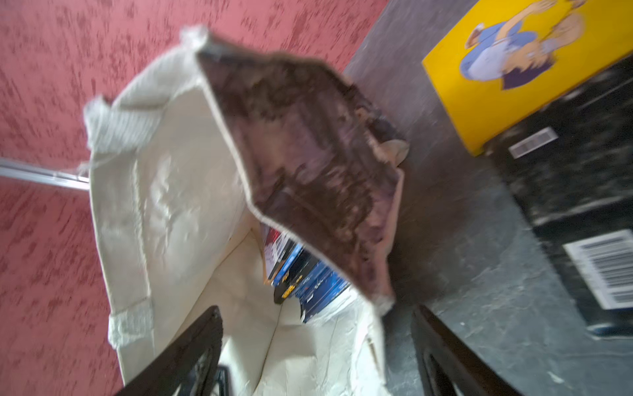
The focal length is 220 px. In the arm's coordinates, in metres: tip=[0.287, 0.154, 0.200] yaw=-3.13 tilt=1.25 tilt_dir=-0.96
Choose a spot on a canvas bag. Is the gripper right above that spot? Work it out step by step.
Canvas bag: at (179, 246)
Spot straight below the gripper: (516, 314)
Error right in the image ~ -0.175 m
Error up in the image ~ 0.055 m
Image right, in the arm's axes = (cos(yaw), sin(yaw)) = (cos(-3.13), sin(-3.13)) = (-1.000, -0.012)
Image up, in the arm's axes = (-sin(yaw), cos(yaw)) = (0.012, -1.000)
Move = error right * image right + error up * image up = -0.175 * (-1.000, -0.012) + 0.055 * (0.012, -1.000) = (0.176, -0.053) m
Target = tip + move = (0.287, 0.154) + (0.176, -0.053) = (0.463, 0.101) m
Length of the move = sqrt(0.176**2 + (-0.053)**2) = 0.184 m
Lined up (within 0.02 m)? 0.184 >= 0.02, so no
